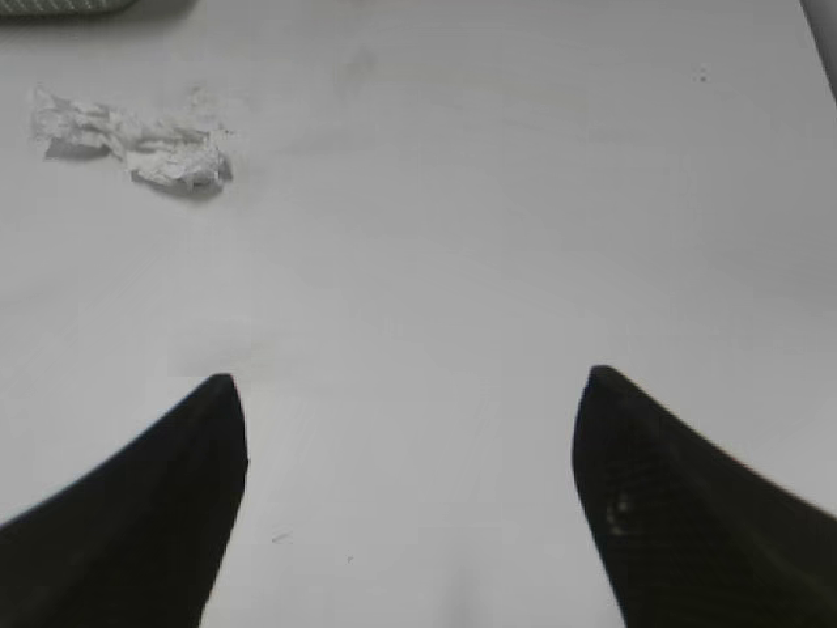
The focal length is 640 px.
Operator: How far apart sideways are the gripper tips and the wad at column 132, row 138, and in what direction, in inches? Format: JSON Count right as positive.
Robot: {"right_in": -6.4}
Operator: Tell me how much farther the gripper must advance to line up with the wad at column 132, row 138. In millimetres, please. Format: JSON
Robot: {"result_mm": 291}
